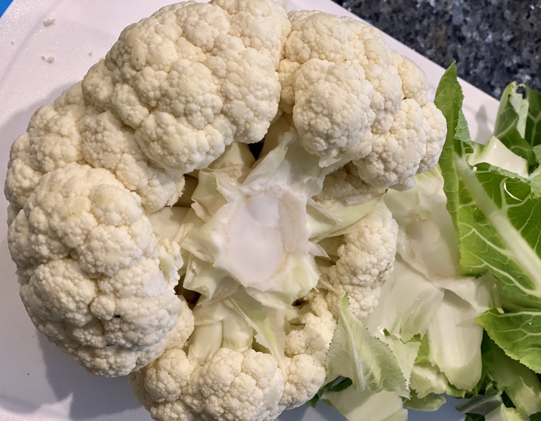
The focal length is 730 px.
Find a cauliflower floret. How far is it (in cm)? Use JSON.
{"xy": [96, 270], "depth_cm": 28.2}
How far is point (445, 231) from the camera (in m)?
0.38
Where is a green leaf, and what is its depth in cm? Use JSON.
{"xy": [363, 356], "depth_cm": 33.4}
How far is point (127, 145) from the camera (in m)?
0.29
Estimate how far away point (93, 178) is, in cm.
28.5
